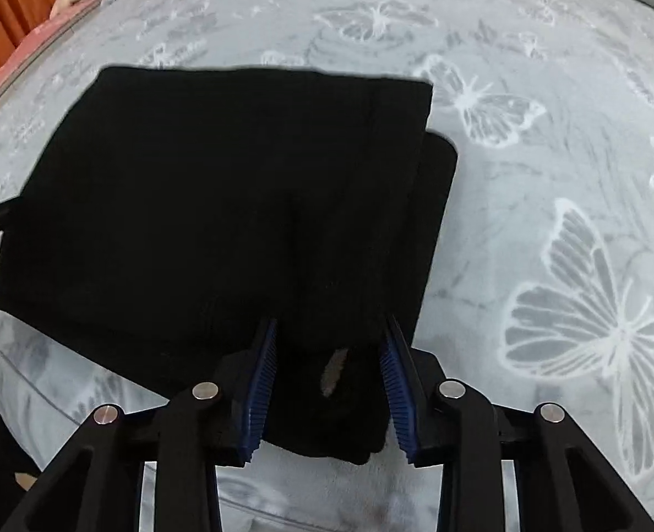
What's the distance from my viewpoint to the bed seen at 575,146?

18.2cm

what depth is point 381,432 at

12.4cm

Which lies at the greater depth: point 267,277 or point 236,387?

point 267,277

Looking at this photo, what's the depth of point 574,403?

11.9cm

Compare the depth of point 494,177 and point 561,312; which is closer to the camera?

point 561,312

